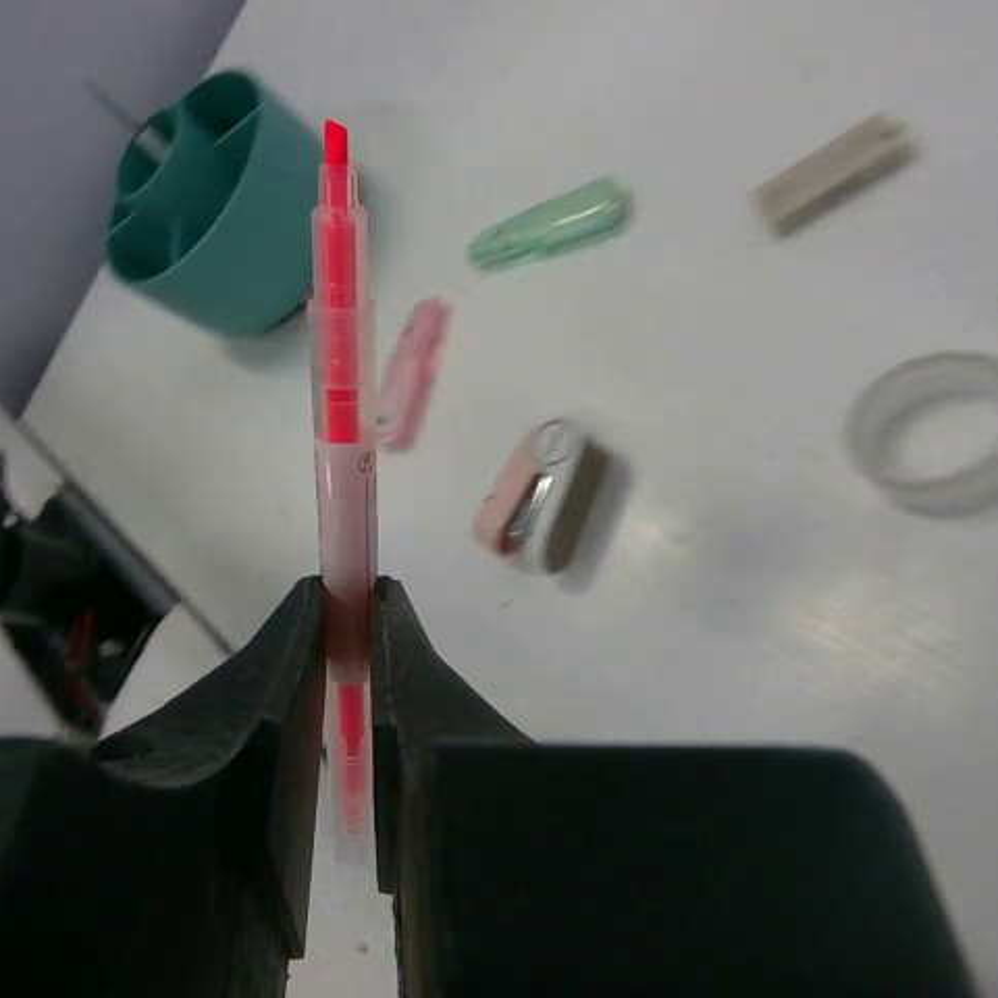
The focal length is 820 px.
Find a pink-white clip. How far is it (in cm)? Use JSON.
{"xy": [412, 364], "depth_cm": 43.8}
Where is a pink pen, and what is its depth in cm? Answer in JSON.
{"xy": [344, 306], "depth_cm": 12.0}
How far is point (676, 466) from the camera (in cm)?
33.3
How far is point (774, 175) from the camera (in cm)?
33.6
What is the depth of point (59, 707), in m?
0.570
